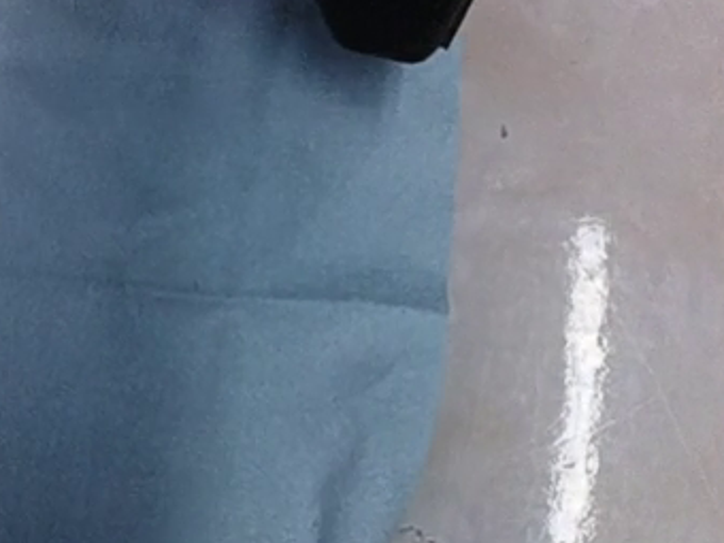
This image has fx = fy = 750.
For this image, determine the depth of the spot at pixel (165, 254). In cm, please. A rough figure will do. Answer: 11
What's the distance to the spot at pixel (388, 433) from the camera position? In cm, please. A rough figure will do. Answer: 10
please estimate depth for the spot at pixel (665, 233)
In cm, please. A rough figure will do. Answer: 12
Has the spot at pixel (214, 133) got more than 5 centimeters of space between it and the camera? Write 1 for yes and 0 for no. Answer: 1
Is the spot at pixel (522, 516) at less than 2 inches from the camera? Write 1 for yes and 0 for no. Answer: 0
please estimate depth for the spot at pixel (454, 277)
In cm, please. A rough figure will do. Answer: 11
